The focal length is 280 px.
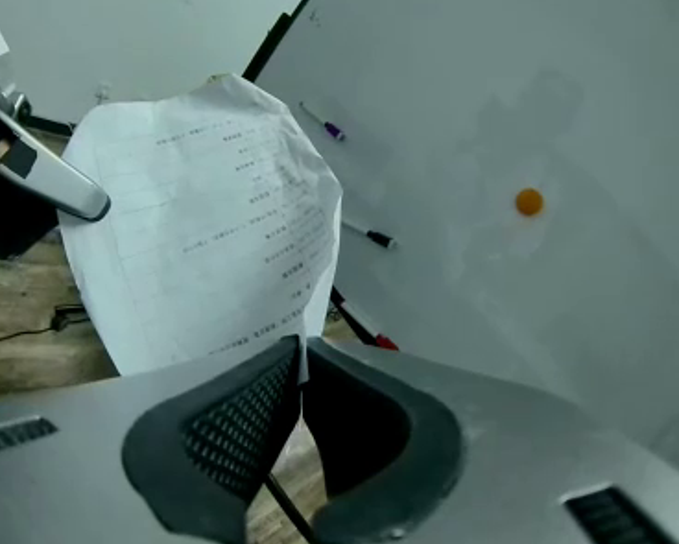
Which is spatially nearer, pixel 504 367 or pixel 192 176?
pixel 192 176

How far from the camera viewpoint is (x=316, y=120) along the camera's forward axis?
0.437 meters

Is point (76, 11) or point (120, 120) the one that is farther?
point (76, 11)

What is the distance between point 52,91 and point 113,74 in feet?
1.428

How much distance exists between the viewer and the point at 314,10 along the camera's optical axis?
1.329 ft

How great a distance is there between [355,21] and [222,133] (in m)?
0.393

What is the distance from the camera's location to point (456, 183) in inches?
13.71

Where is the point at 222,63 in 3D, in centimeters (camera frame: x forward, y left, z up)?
(145.3, 78.8, 140.6)

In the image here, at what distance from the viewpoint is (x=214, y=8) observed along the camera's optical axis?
43.95 inches

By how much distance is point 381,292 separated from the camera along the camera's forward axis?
0.425m

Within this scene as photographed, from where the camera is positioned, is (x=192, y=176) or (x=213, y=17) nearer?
(x=192, y=176)

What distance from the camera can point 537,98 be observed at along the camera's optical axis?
0.913 feet

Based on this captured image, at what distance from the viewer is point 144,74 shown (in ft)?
4.043

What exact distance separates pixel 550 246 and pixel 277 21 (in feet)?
2.166

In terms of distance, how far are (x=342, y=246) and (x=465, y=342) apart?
8.83 inches

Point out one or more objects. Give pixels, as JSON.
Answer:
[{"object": "paper", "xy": [202, 222]}]

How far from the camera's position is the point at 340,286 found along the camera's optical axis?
18.09 inches

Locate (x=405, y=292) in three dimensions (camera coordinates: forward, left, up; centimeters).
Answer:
(40.7, -9.2, -3.0)
